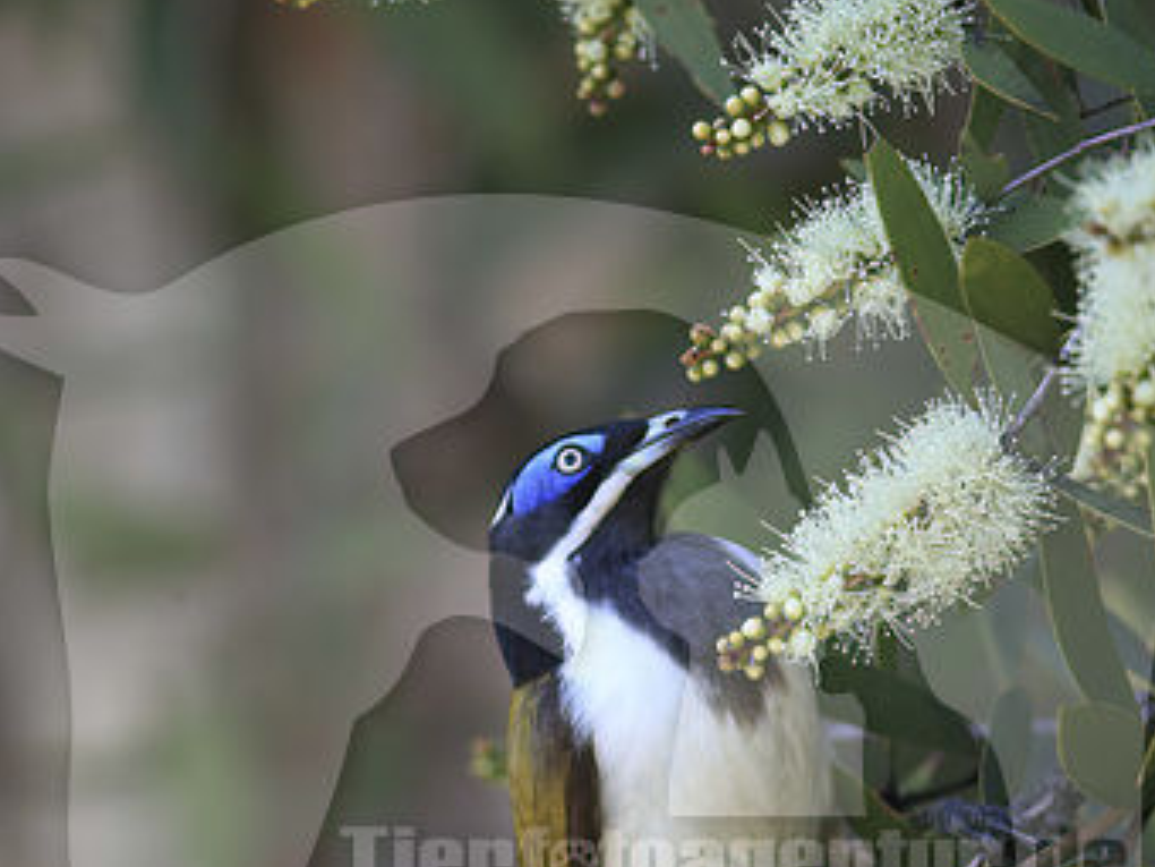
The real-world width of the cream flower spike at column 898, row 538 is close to four centimetres.
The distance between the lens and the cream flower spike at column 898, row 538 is seventy centimetres.
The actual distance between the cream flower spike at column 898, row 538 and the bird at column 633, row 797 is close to twenty-four centimetres.
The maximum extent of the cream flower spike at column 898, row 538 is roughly eight centimetres.
